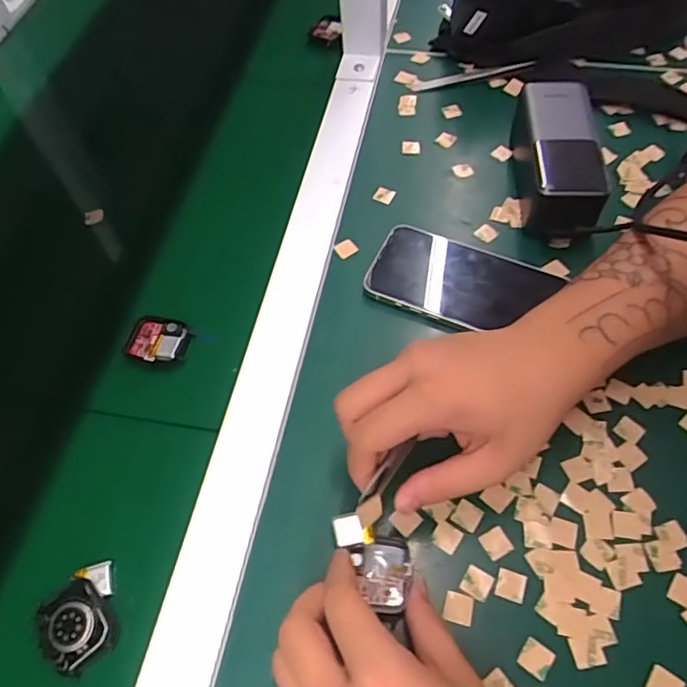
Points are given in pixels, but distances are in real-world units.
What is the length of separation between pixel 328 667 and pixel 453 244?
307 millimetres

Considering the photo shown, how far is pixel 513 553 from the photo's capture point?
338 millimetres

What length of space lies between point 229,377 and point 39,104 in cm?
60.6

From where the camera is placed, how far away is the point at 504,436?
0.981ft

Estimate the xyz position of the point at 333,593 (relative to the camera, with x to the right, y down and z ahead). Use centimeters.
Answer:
(-0.5, 12.1, 27.8)

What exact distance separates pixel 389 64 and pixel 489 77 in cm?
10.3

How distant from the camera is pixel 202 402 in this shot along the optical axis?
0.408 m

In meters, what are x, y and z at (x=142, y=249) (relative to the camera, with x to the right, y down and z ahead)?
(-0.344, -0.161, 0.991)

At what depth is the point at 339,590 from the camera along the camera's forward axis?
0.918ft

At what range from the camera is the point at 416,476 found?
31.0 centimetres

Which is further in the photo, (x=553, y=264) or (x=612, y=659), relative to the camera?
(x=553, y=264)

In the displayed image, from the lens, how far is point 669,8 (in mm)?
541

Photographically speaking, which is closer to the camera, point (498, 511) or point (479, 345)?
point (479, 345)

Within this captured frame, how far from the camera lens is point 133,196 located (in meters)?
0.946

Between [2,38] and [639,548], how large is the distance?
831 millimetres

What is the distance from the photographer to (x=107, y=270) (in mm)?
994

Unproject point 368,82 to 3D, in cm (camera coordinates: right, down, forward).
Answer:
(2.5, -26.1, 57.9)

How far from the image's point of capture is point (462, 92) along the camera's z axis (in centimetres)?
56.3

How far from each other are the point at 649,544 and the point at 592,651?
71mm

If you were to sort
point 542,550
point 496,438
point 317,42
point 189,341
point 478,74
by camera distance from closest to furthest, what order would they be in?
point 496,438 → point 542,550 → point 189,341 → point 478,74 → point 317,42

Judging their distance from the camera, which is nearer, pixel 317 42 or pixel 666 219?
pixel 666 219

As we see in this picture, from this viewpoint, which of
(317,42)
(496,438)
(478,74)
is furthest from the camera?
(317,42)

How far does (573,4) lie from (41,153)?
714mm
